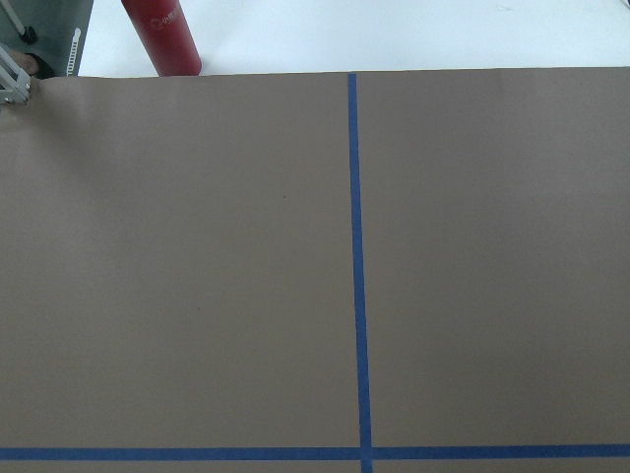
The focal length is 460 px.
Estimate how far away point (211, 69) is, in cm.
64.1
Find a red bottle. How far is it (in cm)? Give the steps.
Pixel: (158, 20)
Edges: (143, 43), (187, 27)
Size in pixels = sqrt((187 - 143)**2 + (43 - 27)**2) = 47 px
Real size ~ 5.9 cm
Distance from the camera = focal length * real size / size in pixels = 460 * 5.9 / 47 = 57.7 cm
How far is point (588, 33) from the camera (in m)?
0.664
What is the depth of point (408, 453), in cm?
39.3
